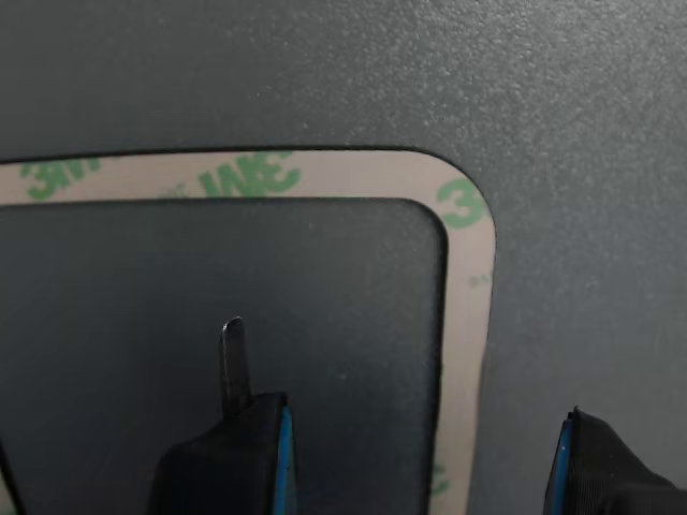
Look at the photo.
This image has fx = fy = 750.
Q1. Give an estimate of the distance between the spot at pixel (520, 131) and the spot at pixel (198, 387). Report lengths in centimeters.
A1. It comes to 10.5 centimetres.

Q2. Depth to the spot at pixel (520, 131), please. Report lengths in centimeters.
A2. Close to 16.1 centimetres.

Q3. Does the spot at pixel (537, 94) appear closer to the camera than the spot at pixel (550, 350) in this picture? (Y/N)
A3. Y

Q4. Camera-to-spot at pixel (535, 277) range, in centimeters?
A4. 17.6 centimetres.

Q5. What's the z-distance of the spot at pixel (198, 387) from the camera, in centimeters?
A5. Depth: 19.2 centimetres.

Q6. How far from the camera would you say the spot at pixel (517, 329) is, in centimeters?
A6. 18.2 centimetres.

